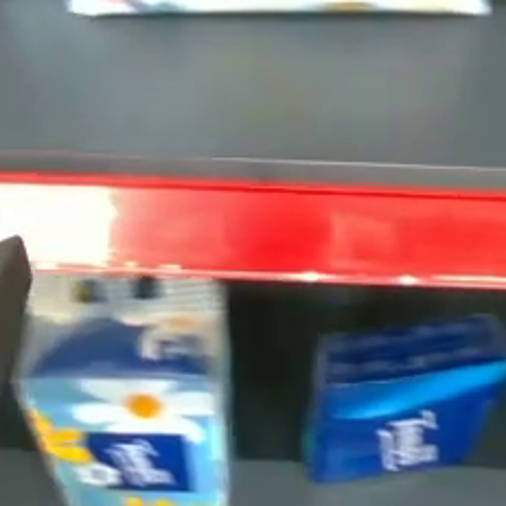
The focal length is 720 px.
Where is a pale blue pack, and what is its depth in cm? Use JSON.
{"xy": [123, 382], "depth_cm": 47.0}
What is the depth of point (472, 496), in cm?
62.6
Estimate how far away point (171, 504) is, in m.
0.59
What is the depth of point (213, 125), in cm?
29.4
